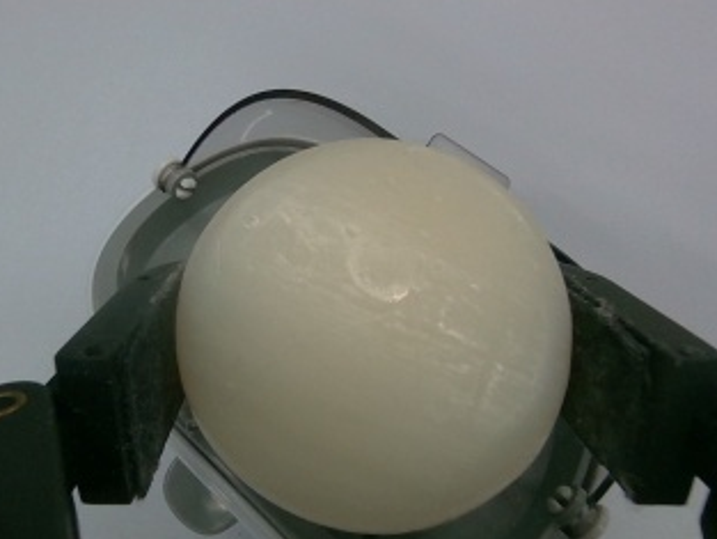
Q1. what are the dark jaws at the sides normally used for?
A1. they're used to grip things so they can be picked up and moved.

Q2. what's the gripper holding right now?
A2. a smooth, round cream-white object

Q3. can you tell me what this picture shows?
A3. a round, cream-coloured object sits between two dark gripper jaws, with a grey and clear container-like thing behind it on a pale surface.

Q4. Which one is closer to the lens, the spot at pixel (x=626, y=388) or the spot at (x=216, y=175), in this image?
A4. spot at pixel (x=626, y=388)

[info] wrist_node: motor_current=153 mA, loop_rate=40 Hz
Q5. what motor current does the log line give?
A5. 153 mA

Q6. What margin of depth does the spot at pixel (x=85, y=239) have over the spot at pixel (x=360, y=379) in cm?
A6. 10.7

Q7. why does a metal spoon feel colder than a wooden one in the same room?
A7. metal conducts heat away from your hand faster than wood does.

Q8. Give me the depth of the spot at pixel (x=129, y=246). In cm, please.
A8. 12.3

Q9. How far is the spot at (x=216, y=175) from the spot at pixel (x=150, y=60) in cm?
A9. 10.6

